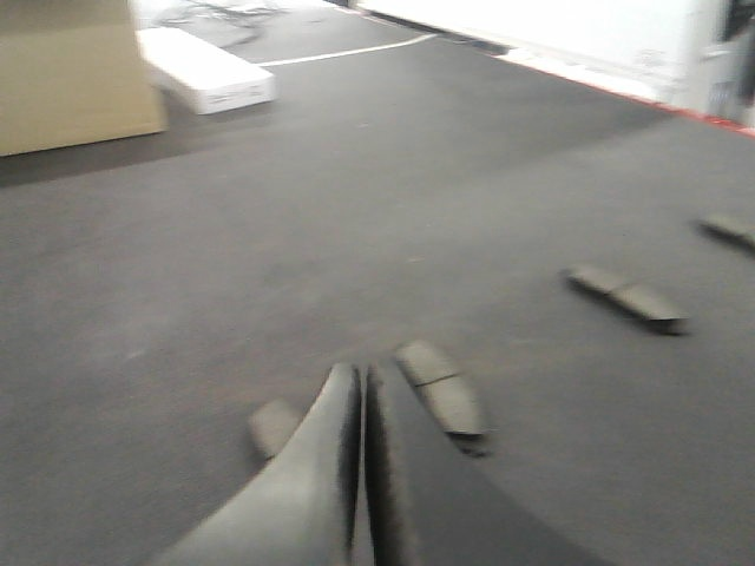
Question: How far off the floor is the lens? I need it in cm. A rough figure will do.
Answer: approximately 32 cm

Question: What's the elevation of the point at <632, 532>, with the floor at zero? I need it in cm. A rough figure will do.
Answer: approximately 0 cm

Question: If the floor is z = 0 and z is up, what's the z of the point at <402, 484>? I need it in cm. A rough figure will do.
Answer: approximately 25 cm

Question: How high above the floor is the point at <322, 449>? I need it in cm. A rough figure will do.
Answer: approximately 25 cm

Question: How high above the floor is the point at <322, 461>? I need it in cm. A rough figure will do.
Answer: approximately 25 cm

